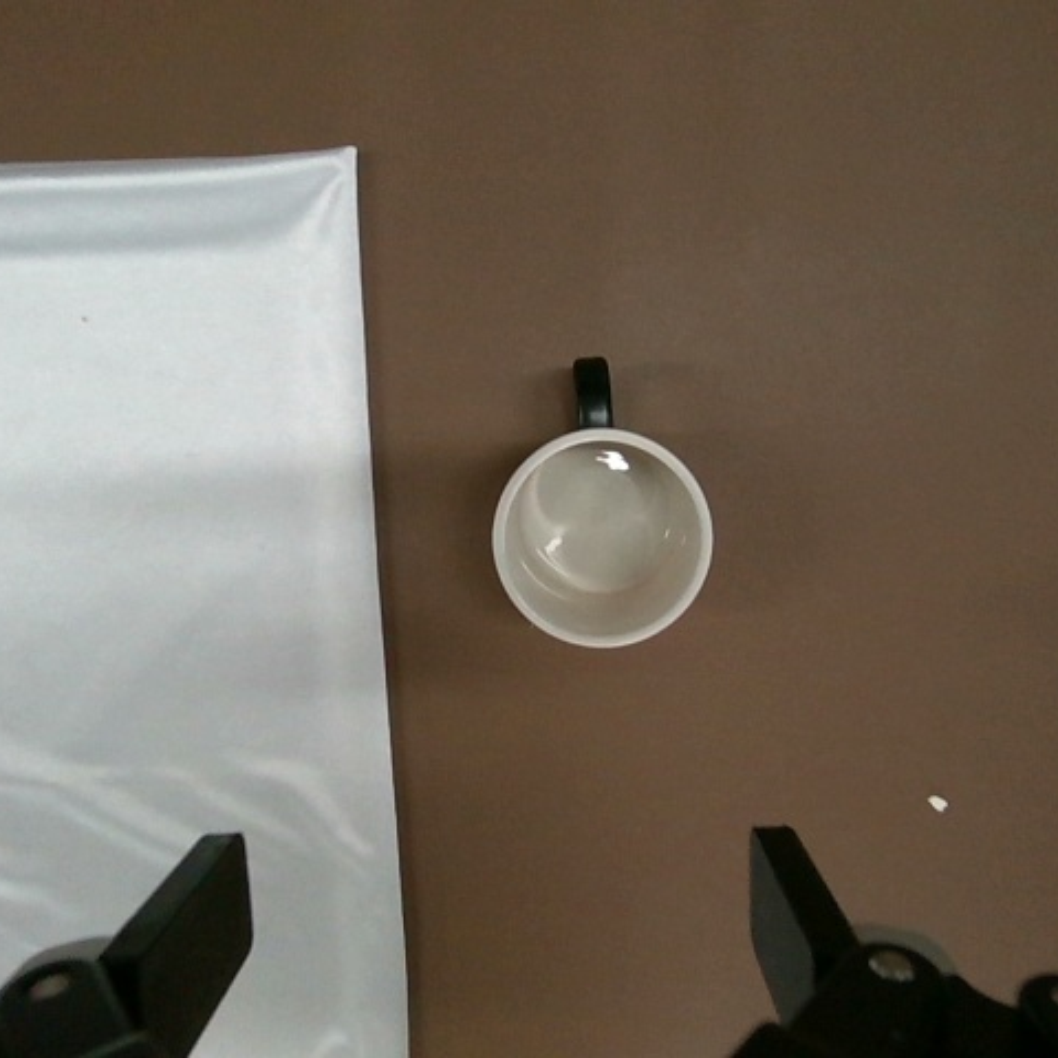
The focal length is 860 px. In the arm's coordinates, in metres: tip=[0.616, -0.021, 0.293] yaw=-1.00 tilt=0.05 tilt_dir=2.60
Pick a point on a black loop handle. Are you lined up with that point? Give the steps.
Black loop handle: at (589, 373)
Going straight down, the gripper lands at: (559, 568)
Offset right in the picture ≈ 0.017 m
Offset up in the picture ≈ 0.100 m
Picture right, in the arm's axes = (cos(yaw), sin(yaw)) = (cos(-1.00), sin(-1.00)) = (0.540, -0.841)
Picture up, in the arm's axes = (-sin(yaw), cos(yaw)) = (0.841, 0.540)
Move = offset right × picture right + offset up × picture up = 0.017 × (0.540, -0.841) + 0.100 × (0.841, 0.540) = (0.093, 0.040) m
Target = tip + move = (0.616, -0.021) + (0.093, 0.040) = (0.709, 0.019) m
Length of the move = √(0.093² + 0.040²) = 0.101 m
Lined up (within 0.02 m)? 0.101 ≥ 0.02, so no
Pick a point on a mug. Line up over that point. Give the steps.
Mug: at (605, 541)
Going straight down, the gripper lands at: (559, 568)
Offset right in the picture ≈ 0.024 m
Offset up in the picture ≈ 0.014 m
Picture right, in the arm's axes = (cos(yaw), sin(yaw)) = (cos(-1.00), sin(-1.00)) = (0.540, -0.841)
Picture up, in the arm's axes = (-sin(yaw), cos(yaw)) = (0.841, 0.540)
Move = offset right × picture right + offset up × picture up = 0.024 × (0.540, -0.841) + 0.014 × (0.841, 0.540) = (0.025, -0.013) m
Target = tip + move = (0.616, -0.021) + (0.025, -0.013) = (0.641, -0.034) m
Length of the move = √(0.025² + (-0.013)²) = 0.028 m
Already lined up (within 0.02 m)? 0.028 ≥ 0.02, so no
